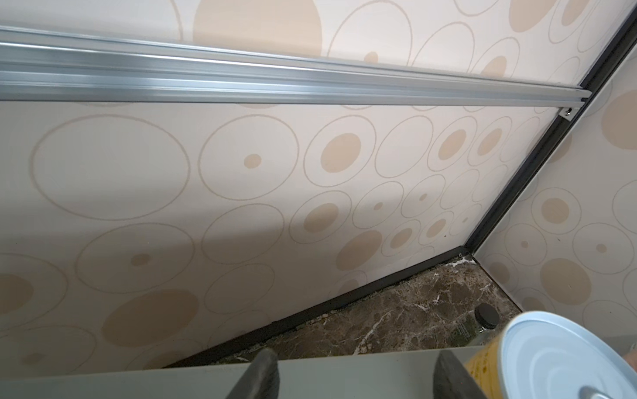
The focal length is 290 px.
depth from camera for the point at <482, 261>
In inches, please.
That's 31.8 inches.
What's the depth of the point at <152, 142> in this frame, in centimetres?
Looks like 26.7 centimetres.
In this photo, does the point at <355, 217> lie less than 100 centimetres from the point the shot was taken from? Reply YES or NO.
YES.
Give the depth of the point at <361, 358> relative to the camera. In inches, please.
Around 6.3 inches.
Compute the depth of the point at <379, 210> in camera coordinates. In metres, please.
The depth is 0.507 metres.
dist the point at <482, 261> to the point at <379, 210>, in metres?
Close to 0.503 metres.
